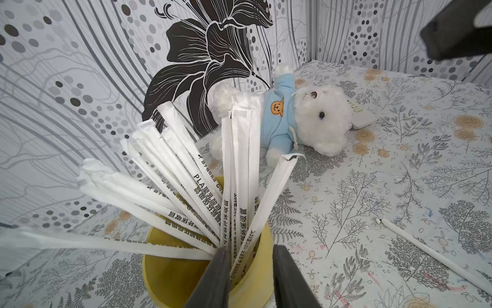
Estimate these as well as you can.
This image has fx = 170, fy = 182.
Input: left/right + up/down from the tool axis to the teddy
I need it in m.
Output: 0.110 to the right; 0.000 up
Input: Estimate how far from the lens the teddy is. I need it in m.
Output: 0.331
